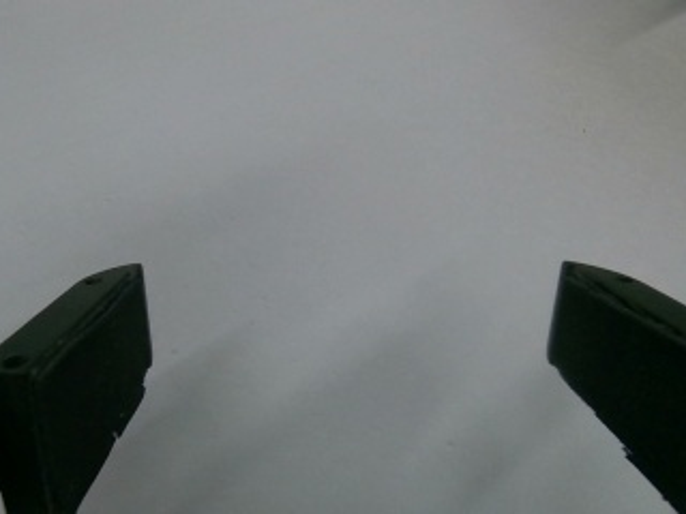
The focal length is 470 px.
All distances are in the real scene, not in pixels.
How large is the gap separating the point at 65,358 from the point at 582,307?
3.34 inches

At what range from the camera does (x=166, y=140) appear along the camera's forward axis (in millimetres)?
156

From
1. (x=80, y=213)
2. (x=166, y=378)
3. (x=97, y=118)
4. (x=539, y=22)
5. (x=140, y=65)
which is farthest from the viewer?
(x=539, y=22)

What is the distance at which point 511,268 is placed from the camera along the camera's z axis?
144mm

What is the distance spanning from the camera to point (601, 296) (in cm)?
8.2

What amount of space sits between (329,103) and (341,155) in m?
0.029

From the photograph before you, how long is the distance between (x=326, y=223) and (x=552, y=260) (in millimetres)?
69

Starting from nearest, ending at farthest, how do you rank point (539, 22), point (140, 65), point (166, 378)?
point (166, 378) → point (140, 65) → point (539, 22)

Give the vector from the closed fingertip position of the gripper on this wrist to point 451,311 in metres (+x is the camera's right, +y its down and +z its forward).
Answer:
(0.030, 0.009, 0.019)

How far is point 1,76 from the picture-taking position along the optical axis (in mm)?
165

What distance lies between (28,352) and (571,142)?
0.612 feet

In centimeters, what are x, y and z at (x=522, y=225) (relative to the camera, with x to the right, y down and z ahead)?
(5.7, -1.0, 15.4)

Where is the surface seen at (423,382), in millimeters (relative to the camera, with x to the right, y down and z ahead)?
(20, 31, 119)

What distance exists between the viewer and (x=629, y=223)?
0.161 metres

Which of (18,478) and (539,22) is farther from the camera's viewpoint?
(539,22)

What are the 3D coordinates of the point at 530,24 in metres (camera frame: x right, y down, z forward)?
(0.089, -0.112, 0.230)

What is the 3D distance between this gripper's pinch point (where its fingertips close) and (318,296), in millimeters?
18

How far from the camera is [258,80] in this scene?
7.12 inches

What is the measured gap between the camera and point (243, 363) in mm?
115

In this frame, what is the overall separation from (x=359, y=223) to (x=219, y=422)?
72mm

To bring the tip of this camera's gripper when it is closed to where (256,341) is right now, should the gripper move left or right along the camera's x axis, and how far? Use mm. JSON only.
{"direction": "left", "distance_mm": 22}

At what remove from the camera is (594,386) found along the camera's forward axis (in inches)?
3.36

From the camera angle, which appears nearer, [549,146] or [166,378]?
[166,378]

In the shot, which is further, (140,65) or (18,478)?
(140,65)

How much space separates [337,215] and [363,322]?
37 millimetres

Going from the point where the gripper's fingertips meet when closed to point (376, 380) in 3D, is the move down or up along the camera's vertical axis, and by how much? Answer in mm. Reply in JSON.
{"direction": "down", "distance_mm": 24}

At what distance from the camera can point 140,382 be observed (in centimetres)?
8.4
